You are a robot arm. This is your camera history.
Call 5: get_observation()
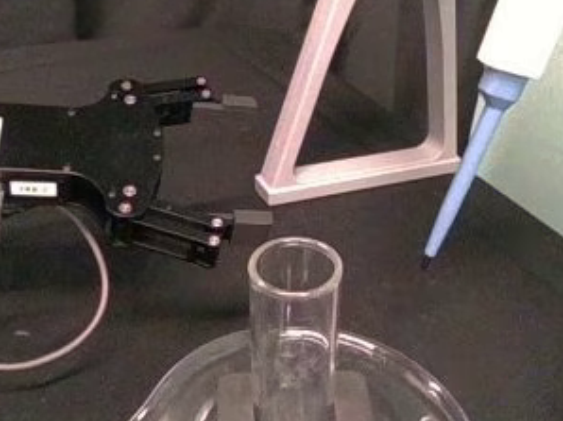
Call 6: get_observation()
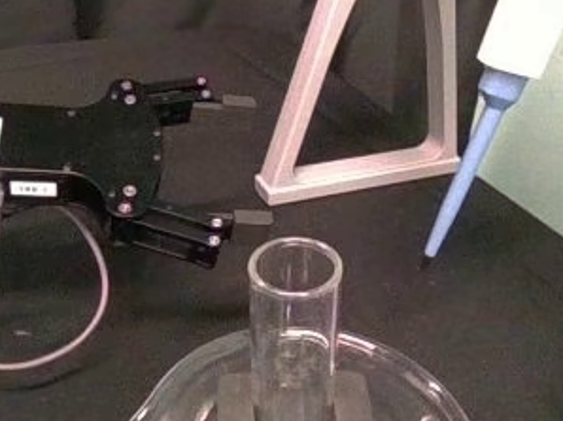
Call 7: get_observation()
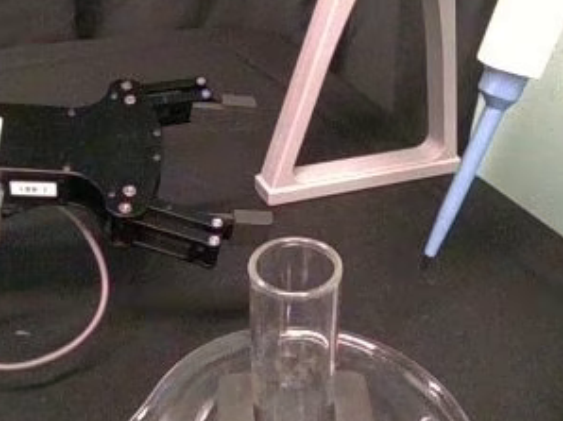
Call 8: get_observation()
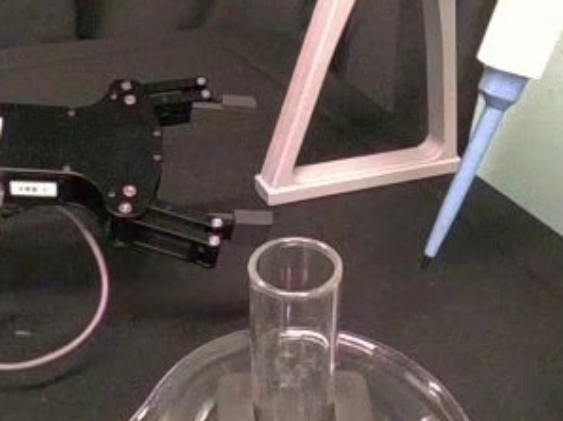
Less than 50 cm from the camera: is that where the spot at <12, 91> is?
no
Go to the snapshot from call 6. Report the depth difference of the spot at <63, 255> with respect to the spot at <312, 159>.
approximately -13.8 cm
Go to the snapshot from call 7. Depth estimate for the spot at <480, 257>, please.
approximately 50.1 cm
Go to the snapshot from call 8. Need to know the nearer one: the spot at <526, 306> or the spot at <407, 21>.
the spot at <526, 306>
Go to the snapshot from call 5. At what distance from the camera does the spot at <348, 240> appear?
approximately 50.2 cm
